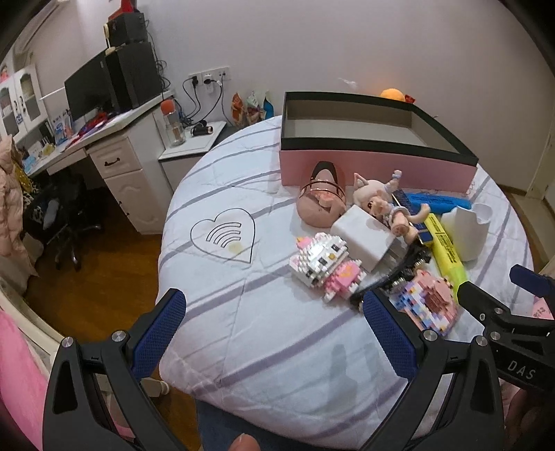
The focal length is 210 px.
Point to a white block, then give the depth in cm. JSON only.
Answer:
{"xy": [364, 239], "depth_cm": 16.3}

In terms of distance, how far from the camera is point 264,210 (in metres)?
0.220

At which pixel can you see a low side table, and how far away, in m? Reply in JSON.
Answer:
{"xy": [194, 146], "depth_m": 0.990}

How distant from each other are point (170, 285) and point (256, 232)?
0.311 ft

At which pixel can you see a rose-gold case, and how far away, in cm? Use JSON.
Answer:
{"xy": [321, 201], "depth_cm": 18.4}

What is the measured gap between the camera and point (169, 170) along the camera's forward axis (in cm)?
103.4

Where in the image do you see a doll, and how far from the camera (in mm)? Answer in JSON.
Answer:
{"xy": [382, 205], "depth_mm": 162}

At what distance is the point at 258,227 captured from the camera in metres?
0.206

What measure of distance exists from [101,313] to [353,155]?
54.02 inches

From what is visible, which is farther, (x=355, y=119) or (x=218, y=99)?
(x=218, y=99)

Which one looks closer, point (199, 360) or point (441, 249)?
point (199, 360)

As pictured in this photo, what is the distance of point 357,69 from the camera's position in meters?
0.883

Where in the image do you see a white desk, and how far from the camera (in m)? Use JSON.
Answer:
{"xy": [114, 153], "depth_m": 0.756}

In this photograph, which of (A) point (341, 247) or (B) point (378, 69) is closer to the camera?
(A) point (341, 247)

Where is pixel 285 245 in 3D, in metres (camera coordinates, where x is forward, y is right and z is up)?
(0.189, 0.011, -0.015)

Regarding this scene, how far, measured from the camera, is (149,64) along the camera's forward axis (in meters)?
0.765

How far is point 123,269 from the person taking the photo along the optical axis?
1.052 m

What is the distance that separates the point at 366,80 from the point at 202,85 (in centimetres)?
95.9

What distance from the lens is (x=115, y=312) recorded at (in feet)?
2.844

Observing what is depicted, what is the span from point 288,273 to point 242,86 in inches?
48.19

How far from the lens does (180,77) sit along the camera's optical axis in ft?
3.174

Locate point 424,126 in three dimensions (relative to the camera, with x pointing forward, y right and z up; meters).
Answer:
(0.307, 0.300, 0.201)
